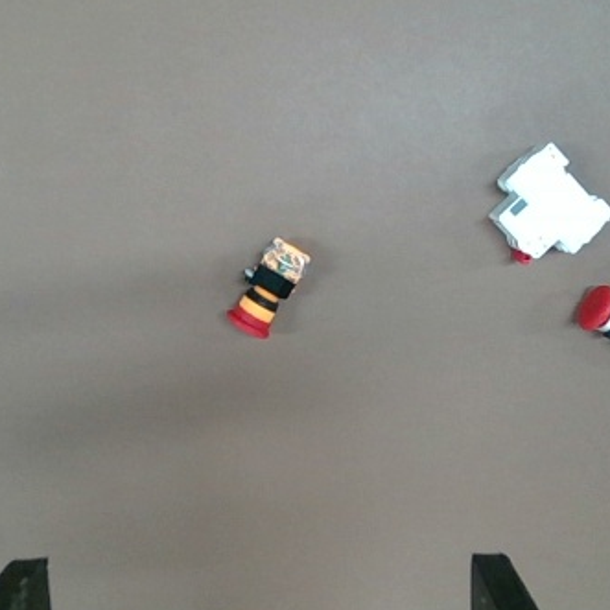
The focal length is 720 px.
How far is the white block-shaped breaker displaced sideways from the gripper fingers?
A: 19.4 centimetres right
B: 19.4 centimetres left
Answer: A
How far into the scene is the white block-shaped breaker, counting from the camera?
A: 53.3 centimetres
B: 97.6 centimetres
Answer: A
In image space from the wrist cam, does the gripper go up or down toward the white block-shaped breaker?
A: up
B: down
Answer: A
